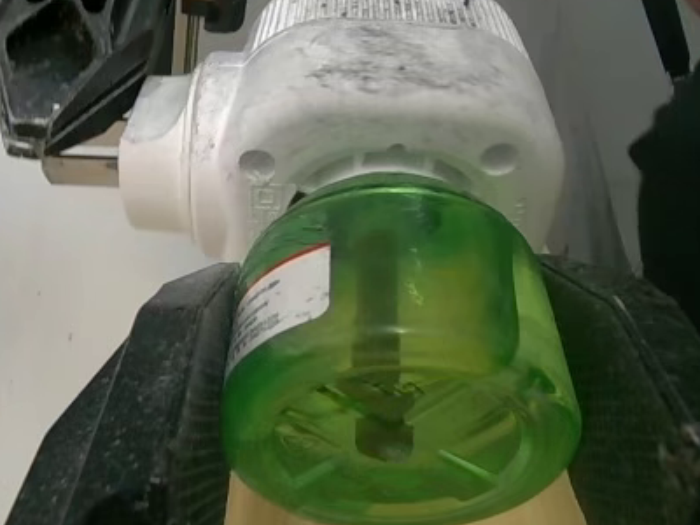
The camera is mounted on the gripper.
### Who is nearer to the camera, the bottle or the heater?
The bottle.

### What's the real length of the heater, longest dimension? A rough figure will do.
8 centimeters.

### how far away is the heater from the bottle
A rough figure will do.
4 centimeters.

